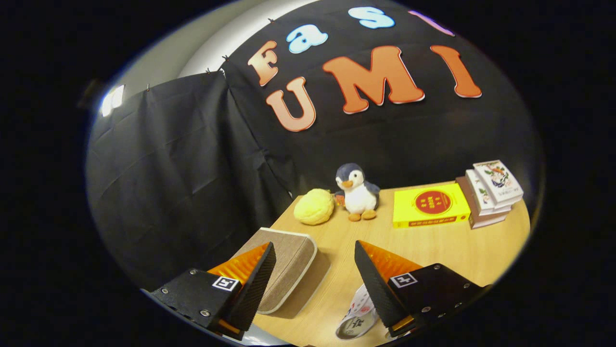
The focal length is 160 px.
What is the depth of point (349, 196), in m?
0.553
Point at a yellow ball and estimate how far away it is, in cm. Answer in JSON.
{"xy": [314, 206], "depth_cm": 57.9}
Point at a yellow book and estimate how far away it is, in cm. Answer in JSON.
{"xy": [429, 205], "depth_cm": 40.9}
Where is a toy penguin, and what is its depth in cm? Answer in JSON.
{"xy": [356, 192], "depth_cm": 53.5}
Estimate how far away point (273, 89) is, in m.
0.720
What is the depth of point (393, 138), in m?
0.578
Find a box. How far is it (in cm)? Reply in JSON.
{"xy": [283, 267], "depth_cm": 27.6}
